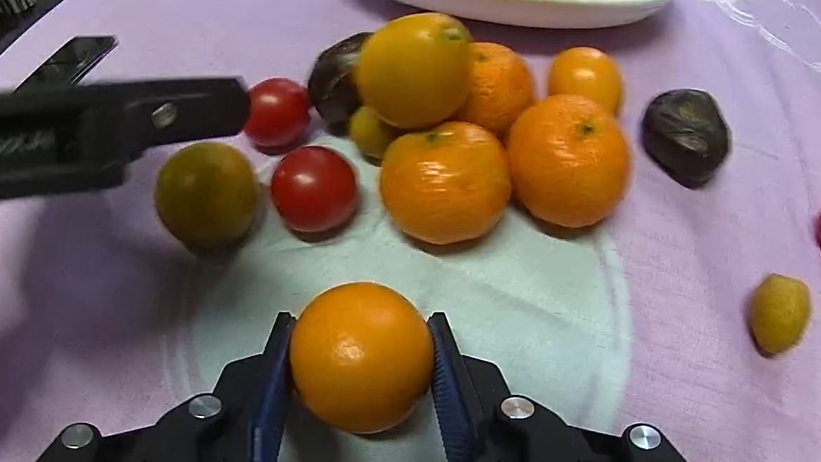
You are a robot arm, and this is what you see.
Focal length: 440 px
<question>What's the grasp width for the red tomato at <315, 181>?</question>
<answer>approximately 2.9cm</answer>
<question>For this image, determine the depth of the dark fruit at <685, 133>.</question>
<answer>approximately 14.0cm</answer>
<question>Give an estimate of the distance between the dark fruit at <685, 133> and the red tomato at <315, 181>.</question>
<answer>approximately 14.8cm</answer>
